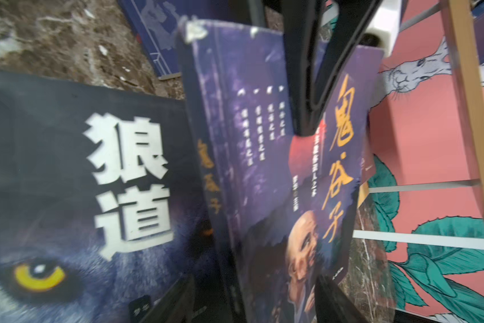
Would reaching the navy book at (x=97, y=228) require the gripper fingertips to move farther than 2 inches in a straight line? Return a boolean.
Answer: True
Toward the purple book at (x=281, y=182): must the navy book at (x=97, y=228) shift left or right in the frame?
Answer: Right.
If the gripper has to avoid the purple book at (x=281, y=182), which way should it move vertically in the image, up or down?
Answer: Down.
